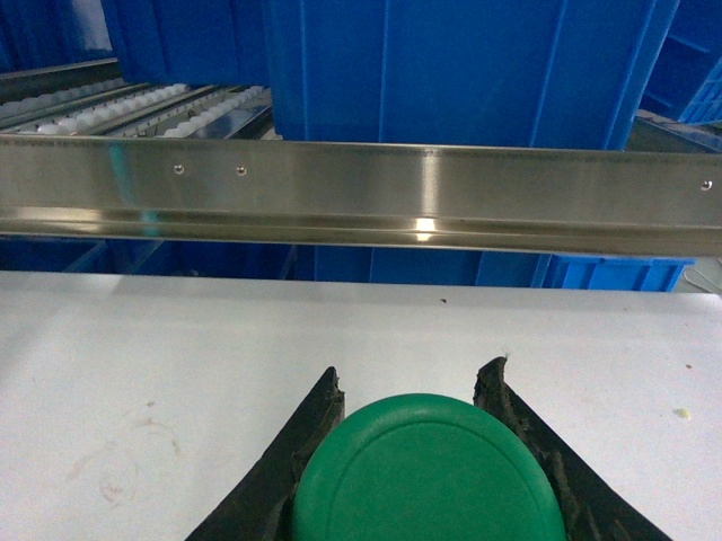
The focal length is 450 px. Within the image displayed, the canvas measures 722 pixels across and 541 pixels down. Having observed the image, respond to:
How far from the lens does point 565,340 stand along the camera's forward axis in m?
0.457

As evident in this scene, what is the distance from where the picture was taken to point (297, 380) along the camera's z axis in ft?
1.336

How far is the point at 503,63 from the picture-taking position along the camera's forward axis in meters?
0.360

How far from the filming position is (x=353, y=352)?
434 millimetres

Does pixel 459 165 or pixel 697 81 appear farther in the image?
pixel 697 81

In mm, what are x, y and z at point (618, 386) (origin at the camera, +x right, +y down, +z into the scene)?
(227, 97, 414)

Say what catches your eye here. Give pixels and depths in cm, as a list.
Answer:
- green button [429, 475]: 6.6 cm

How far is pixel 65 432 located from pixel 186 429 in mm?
96

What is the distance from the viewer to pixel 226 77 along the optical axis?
0.811m

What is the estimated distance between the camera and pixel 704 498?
0.337 m

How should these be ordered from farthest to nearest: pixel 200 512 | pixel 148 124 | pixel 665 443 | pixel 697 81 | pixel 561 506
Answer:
pixel 148 124, pixel 697 81, pixel 665 443, pixel 200 512, pixel 561 506

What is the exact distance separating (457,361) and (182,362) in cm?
25.6

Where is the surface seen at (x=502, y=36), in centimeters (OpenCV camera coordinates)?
(10.2, -18.7, 34.9)

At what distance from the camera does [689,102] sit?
582mm

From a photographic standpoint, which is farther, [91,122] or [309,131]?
[91,122]

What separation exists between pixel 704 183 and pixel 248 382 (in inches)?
16.84

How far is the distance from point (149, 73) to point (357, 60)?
2.084ft

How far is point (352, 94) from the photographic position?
1.236ft
